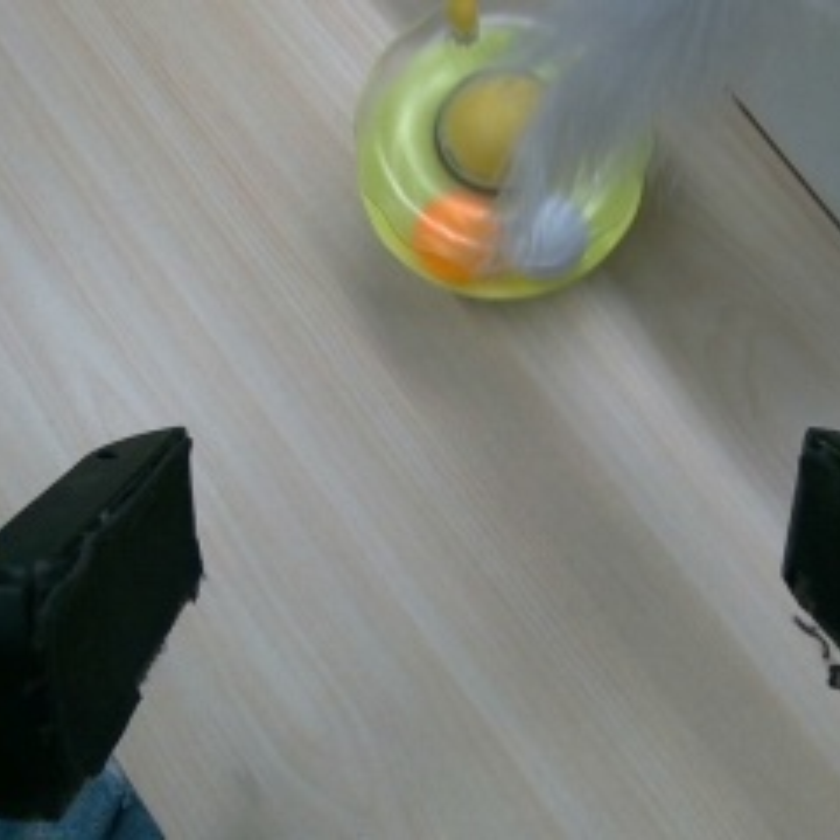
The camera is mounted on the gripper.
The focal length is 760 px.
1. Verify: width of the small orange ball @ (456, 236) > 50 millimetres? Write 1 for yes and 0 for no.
0
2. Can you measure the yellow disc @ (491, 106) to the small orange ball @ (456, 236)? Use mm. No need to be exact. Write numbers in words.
thirty-seven millimetres
